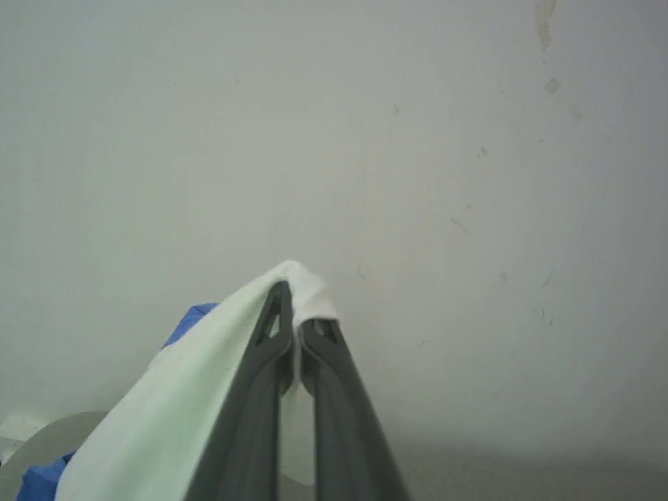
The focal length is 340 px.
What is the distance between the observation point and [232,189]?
1.506ft

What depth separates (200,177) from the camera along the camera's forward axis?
45.4cm

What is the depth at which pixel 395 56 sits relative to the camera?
0.410m

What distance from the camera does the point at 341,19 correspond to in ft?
1.307

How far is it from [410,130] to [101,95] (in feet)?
1.337

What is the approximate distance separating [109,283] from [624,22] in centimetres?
77.0

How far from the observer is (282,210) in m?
0.468

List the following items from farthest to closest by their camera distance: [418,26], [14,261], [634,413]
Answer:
[634,413] > [14,261] > [418,26]

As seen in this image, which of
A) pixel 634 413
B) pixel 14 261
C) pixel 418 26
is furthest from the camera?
pixel 634 413

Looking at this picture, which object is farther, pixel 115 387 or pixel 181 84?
pixel 115 387

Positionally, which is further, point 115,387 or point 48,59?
point 115,387

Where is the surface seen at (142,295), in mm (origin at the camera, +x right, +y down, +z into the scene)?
(-300, 71, 517)

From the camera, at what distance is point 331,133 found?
1.429ft

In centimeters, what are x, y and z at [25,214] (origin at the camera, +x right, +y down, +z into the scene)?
(-46.9, -5.4, 47.5)

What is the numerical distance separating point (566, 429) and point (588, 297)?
249 millimetres

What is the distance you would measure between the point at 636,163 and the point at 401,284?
333 mm

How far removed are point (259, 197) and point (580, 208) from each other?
422 millimetres

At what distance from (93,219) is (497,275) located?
587 mm

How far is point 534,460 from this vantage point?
0.615 meters

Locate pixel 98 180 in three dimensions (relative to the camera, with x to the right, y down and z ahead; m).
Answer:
(-0.334, -0.099, 0.456)

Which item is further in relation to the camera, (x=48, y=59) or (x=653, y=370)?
(x=653, y=370)

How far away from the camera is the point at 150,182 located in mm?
457

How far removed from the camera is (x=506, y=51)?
408mm
